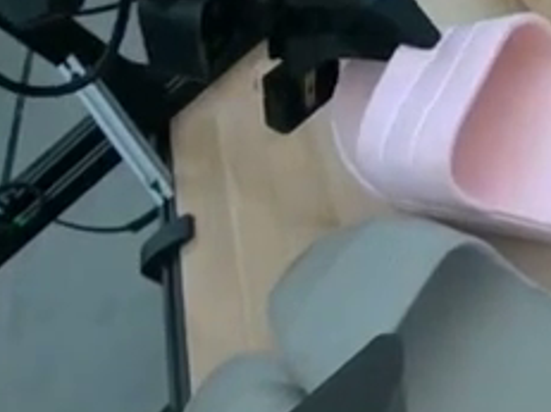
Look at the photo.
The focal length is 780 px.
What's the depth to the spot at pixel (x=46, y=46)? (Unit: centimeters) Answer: Estimated at 73.6 cm.
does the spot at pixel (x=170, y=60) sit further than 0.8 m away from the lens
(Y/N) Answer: N
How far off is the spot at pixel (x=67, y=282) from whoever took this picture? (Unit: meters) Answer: The camera is 2.756 m from the spot at pixel (x=67, y=282).
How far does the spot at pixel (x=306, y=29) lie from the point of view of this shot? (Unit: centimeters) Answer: 41.2 cm from the camera.
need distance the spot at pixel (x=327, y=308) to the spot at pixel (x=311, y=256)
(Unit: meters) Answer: 0.057 m or so.
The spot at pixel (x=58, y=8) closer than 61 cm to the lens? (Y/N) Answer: Y
